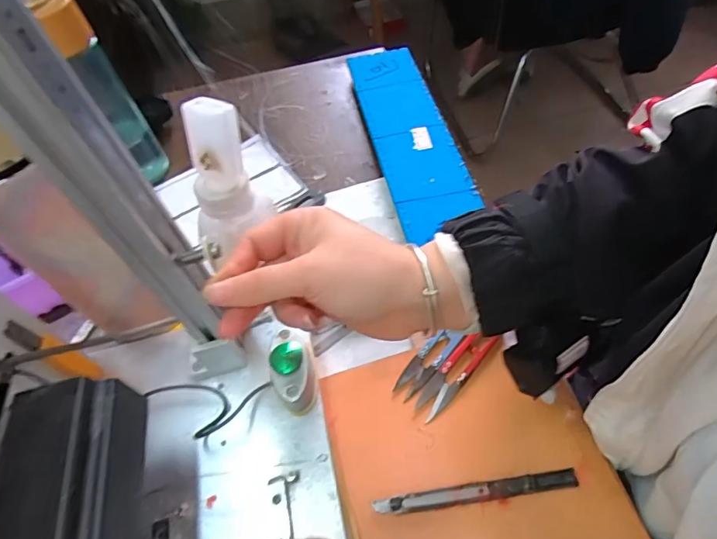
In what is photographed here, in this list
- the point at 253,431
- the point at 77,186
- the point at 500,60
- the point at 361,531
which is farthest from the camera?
the point at 500,60

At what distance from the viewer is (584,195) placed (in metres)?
0.28

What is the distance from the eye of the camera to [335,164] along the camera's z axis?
52.2 centimetres

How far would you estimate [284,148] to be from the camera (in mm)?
535

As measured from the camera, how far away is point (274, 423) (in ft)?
1.16

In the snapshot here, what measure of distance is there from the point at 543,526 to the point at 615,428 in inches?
3.16

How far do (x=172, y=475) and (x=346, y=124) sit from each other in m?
0.40

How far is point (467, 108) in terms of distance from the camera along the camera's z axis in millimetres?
1463

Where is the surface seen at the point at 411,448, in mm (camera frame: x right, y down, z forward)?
(39, 128, 344)

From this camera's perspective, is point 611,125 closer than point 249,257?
No

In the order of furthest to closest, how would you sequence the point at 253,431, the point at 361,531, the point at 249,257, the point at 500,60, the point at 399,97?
the point at 500,60 > the point at 399,97 > the point at 253,431 > the point at 361,531 > the point at 249,257

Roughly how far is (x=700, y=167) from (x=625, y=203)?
0.139ft

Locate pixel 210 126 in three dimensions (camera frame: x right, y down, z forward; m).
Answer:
(-0.095, -0.093, 0.316)

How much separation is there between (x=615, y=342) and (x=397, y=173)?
10.68 inches

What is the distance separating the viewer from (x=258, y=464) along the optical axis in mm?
338

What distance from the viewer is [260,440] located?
34.7 centimetres

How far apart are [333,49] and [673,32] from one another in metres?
1.12

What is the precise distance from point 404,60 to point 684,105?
0.39m

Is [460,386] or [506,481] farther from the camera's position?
[460,386]

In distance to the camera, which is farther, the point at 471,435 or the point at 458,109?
the point at 458,109

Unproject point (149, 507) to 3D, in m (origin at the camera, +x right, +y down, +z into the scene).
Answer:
(-0.132, 0.152, 0.328)

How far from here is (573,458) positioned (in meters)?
0.32

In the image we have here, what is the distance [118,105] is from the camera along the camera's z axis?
1.604 feet
